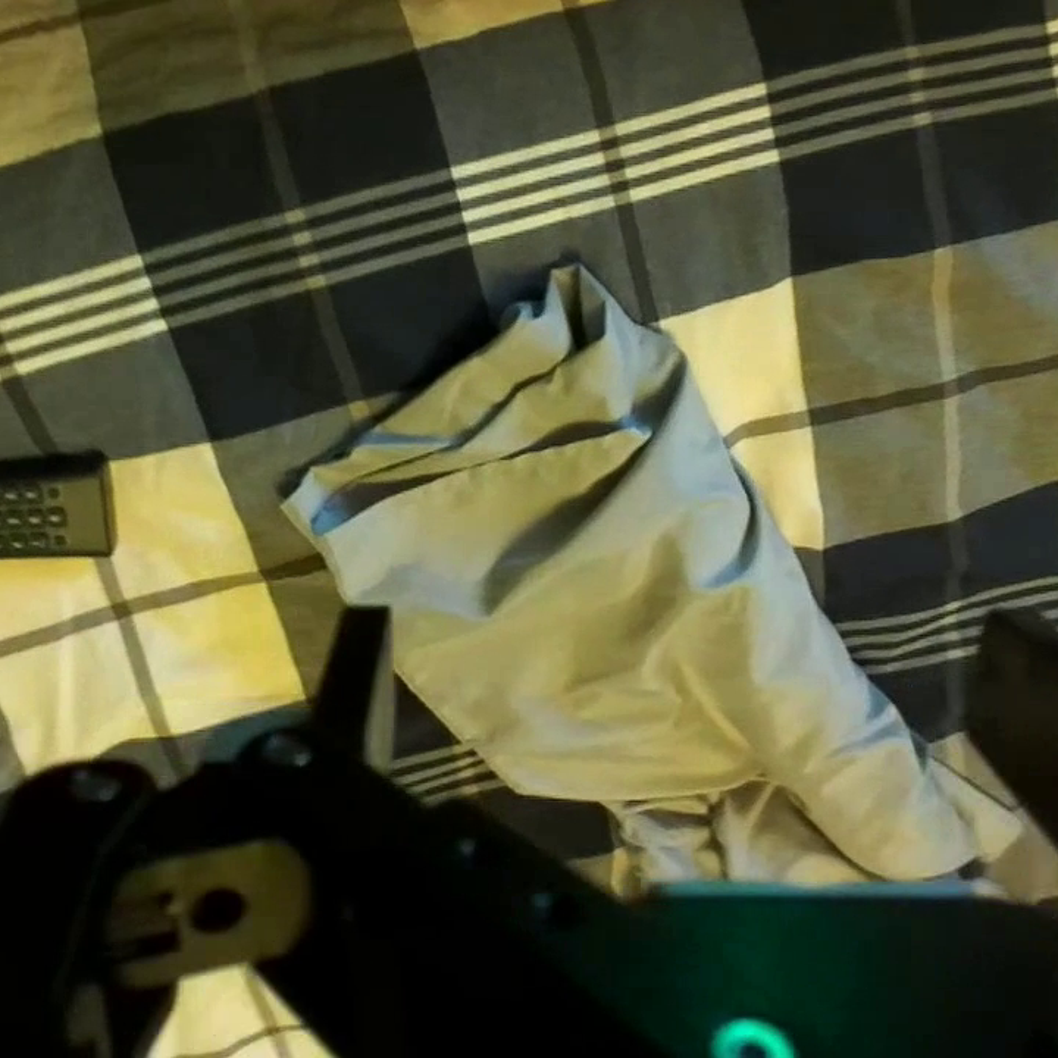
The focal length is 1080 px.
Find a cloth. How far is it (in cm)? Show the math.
Pixel: (540, 512)
Edge pixels: (485, 761), (791, 551)
Span in pixels = √((791 - 485)² + (761 - 551)²) = 371 px
Actual span ≈ 19.8 cm
Depth = focal length · actual span / span in pixels = 1080 · 19.8 / 371 = 57.6 cm
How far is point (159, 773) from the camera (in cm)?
60.4
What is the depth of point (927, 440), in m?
0.591
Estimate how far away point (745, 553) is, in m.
0.536
